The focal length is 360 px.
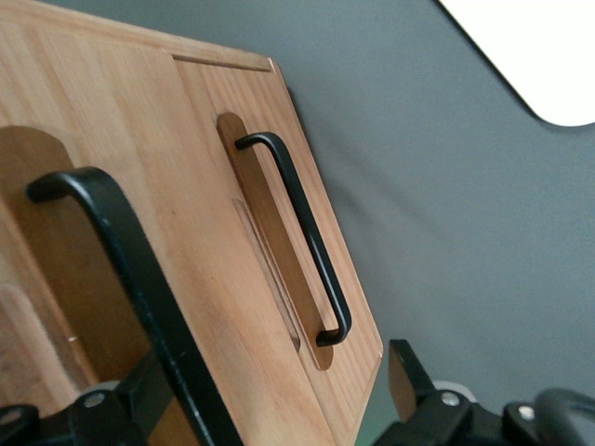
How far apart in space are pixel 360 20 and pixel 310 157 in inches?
5.28

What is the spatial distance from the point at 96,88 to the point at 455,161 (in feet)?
0.959

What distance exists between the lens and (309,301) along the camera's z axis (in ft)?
0.895

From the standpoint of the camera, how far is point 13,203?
11.4cm

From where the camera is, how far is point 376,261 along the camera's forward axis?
0.395 meters

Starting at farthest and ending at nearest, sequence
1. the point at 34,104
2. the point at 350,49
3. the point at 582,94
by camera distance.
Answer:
the point at 350,49, the point at 582,94, the point at 34,104

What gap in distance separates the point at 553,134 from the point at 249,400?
31.0cm

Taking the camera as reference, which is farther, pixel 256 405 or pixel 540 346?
pixel 540 346

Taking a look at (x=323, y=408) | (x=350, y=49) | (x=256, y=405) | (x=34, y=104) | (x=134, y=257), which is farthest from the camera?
(x=350, y=49)

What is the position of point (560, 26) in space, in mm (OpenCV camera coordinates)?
(198, -151, 272)

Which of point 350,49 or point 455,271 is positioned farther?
point 455,271

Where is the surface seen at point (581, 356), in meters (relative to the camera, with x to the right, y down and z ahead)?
(0.268, 0.128, 0.341)

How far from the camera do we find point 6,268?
11.0 cm

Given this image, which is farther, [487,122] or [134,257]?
[487,122]

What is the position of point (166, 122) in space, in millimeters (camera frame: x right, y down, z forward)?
(-70, -53, 185)

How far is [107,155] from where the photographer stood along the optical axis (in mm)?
148

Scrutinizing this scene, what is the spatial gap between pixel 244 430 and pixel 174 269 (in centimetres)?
8.7

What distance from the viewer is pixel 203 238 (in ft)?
0.609

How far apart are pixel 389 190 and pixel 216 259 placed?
22.7 cm

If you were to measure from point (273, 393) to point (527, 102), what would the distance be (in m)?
0.295

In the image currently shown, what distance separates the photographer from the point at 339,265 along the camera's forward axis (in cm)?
36.4

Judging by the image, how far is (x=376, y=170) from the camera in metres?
0.363

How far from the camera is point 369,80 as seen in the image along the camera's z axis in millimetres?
339
